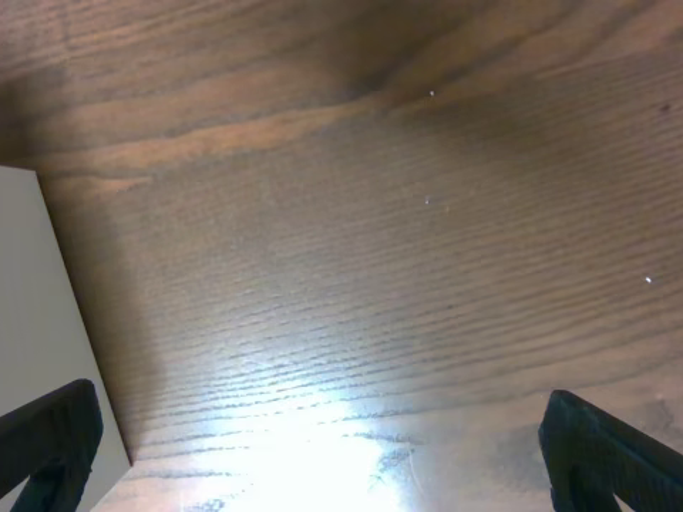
1. 120 mm: is the point at column 672, row 316 farther than that from the camera?
Options: Yes | No
Yes
2. Does the point at column 379, row 191 lie beyond 160 mm of the camera?
Options: No | Yes
Yes
3. Find out if the point at column 350, row 356 is farther than 110 mm from the camera
Options: Yes | No
Yes
4. the depth at the point at column 195, row 22?
Options: 677 mm | 251 mm | 1112 mm | 412 mm
251 mm
